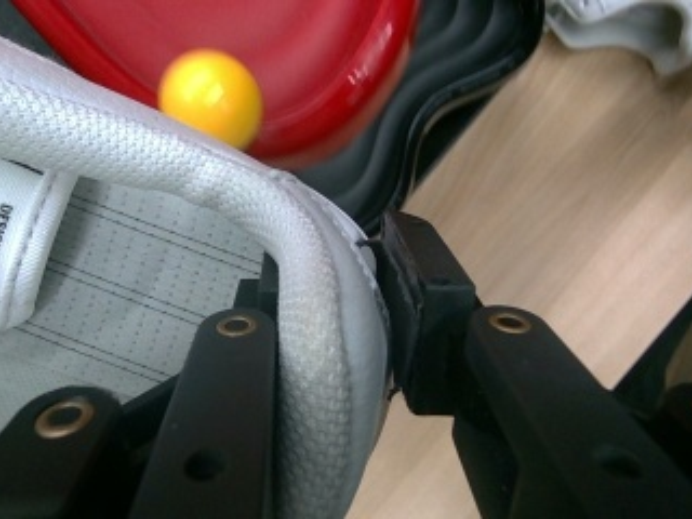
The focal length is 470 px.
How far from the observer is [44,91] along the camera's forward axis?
0.272ft

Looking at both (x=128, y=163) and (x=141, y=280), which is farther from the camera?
(x=141, y=280)

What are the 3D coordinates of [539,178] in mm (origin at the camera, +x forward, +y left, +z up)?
(461, -184, 78)

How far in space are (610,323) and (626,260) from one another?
59 millimetres

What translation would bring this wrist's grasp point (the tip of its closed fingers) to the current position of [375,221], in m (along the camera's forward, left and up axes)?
(0.261, -0.020, 0.032)

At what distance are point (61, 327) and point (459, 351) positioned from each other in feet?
0.420

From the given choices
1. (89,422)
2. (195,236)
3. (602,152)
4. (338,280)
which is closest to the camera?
(89,422)

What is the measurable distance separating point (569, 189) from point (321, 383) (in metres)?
0.446

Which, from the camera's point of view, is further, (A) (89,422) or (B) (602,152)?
(B) (602,152)

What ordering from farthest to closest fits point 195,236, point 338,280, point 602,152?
point 602,152
point 195,236
point 338,280

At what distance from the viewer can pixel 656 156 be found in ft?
1.477

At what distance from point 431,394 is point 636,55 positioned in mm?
505

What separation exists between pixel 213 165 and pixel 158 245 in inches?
2.44

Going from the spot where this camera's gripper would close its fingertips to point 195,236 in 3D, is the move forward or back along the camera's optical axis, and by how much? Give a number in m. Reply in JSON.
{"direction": "forward", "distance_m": 0.034}

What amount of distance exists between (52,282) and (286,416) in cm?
11.3

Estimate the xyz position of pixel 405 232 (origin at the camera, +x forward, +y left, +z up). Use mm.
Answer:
(105, -13, 6)

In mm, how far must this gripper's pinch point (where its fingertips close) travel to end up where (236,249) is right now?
50

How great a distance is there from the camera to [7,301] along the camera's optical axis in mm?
130

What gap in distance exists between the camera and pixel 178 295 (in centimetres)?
14.6

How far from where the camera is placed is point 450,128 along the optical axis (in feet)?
1.547

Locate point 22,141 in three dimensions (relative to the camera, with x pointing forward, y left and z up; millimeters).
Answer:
(84, 61, 22)

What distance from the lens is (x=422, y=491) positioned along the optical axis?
0.446 m

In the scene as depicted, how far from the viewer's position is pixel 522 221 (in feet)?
1.507

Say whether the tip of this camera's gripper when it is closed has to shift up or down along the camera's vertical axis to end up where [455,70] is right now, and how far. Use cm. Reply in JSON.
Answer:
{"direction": "up", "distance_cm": 15.3}

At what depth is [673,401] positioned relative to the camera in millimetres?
68

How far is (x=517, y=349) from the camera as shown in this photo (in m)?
0.073

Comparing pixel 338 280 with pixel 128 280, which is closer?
pixel 338 280
